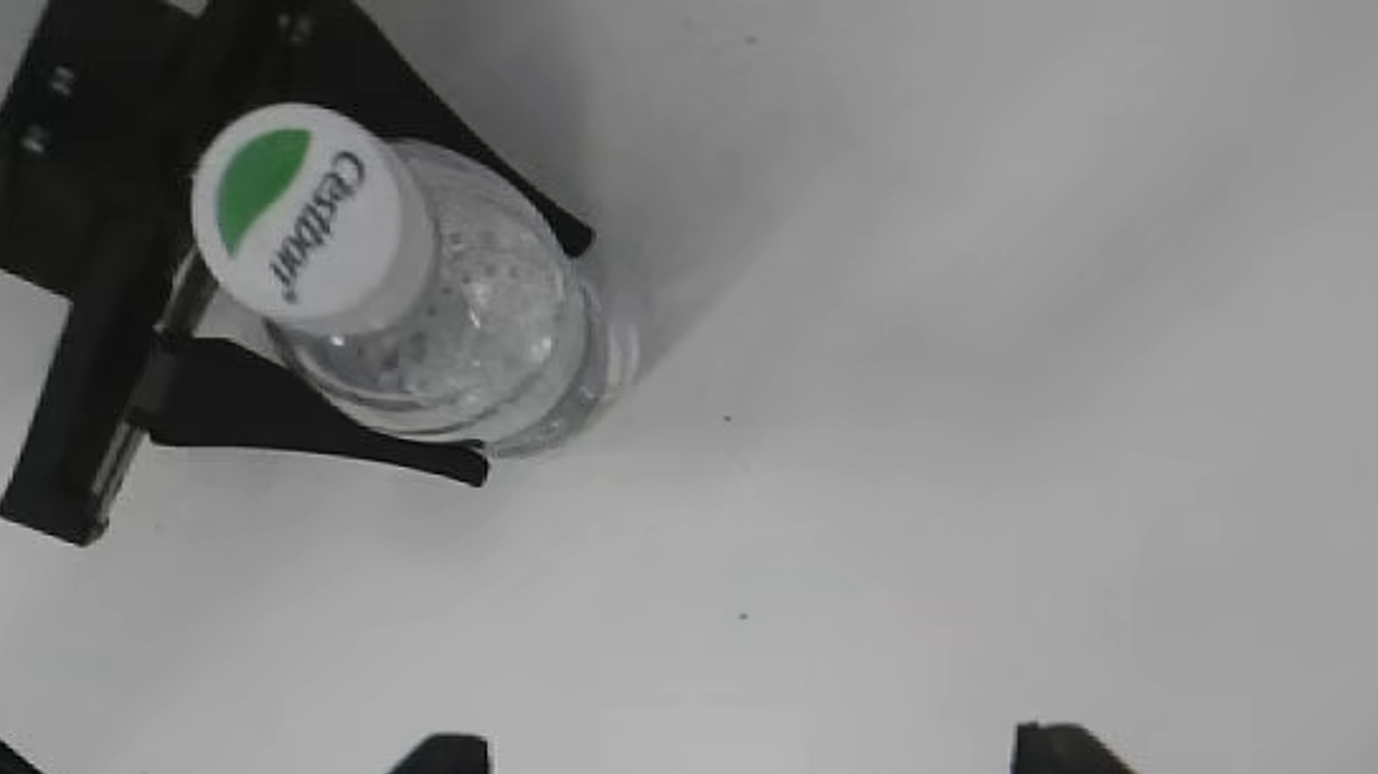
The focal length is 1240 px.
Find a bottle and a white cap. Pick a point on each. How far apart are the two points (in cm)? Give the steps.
Bottle: at (412, 285), depth: about 19.4 cm
White cap: at (315, 229), depth: about 18.0 cm
Gap across the image: about 1.1 cm
Depth gap = 19.4 - 18.0 = 1.4 cm
Total distance = sqrt(gap across the image^2 + depth gap^2) = sqrt(1.1^2 + 1.4^2) = 1.8 cm
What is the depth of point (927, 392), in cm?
35.9
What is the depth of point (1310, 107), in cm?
35.5
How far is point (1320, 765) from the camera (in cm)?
36.3
